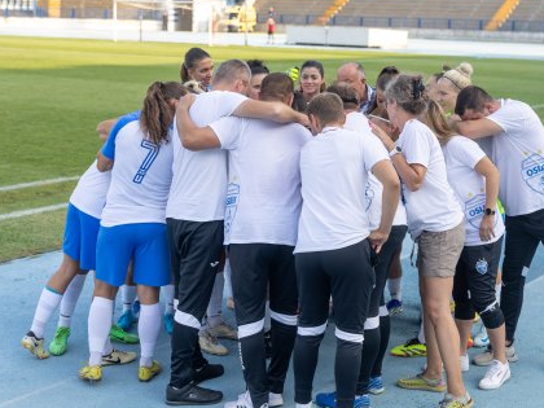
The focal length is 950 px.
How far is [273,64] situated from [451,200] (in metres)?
31.0

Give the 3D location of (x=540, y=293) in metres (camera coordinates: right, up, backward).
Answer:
(2.33, -0.78, -8.12)

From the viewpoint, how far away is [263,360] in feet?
18.0

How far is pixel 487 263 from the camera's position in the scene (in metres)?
5.92

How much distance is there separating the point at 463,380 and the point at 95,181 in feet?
9.05

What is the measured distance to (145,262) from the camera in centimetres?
602

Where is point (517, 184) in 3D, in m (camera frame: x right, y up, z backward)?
(1.62, 0.13, -6.21)

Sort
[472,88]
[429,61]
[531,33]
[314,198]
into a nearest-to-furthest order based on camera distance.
1. [314,198]
2. [472,88]
3. [429,61]
4. [531,33]

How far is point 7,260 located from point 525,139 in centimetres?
491

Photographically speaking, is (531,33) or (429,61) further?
(531,33)

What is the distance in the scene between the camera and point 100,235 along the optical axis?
6038 millimetres

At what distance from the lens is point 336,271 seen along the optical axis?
5112mm

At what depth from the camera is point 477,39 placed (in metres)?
72.0

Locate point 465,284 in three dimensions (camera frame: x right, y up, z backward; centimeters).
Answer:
(126, -52, -610)

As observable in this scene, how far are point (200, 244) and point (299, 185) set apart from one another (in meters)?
0.71

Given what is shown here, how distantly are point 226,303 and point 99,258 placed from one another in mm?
1994

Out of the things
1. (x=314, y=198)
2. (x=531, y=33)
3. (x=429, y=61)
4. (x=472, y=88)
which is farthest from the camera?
(x=531, y=33)

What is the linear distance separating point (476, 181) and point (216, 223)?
165cm

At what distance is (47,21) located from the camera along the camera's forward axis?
77.7m

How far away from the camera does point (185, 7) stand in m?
72.8

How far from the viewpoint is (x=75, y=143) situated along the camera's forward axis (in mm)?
15725

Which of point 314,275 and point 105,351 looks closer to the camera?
point 314,275
